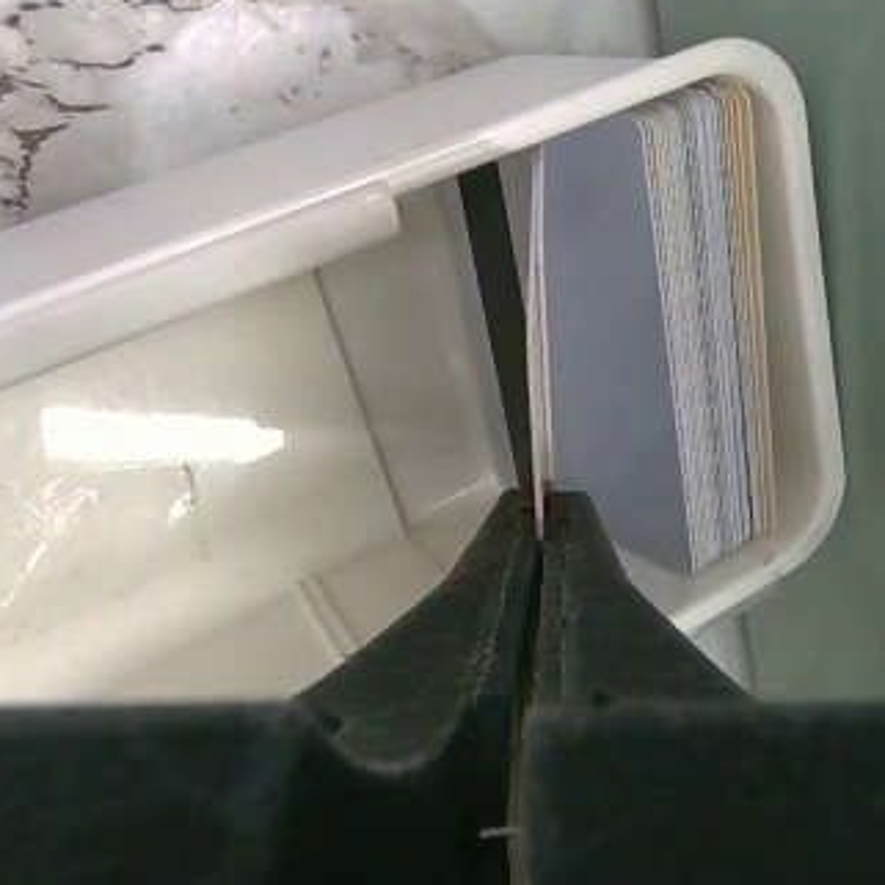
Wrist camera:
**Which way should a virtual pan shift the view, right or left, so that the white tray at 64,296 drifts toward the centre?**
Left.

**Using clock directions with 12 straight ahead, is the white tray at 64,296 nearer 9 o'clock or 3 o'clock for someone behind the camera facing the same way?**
9 o'clock.

